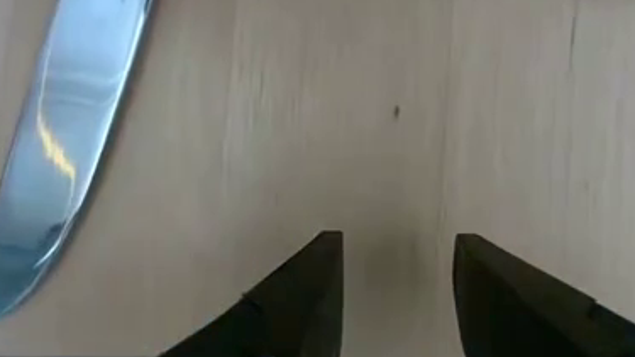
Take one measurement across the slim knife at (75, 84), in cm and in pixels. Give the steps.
True span ~ 1.8 cm
Endpoints: (37, 72), (119, 98)
Span in pixels = sqrt((119 - 37)**2 + (98 - 72)**2) = 86 px
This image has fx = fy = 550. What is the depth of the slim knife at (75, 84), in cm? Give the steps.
Depth = focal length * true span / span in pixels = 550 * 1.8 / 86 = 11.5 cm
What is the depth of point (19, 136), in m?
0.112
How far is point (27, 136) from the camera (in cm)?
11.2
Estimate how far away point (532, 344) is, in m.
0.069
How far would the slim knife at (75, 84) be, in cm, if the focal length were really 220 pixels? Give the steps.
Depth = focal length * true span / span in pixels = 220 * 1.8 / 86 = 4.6 cm
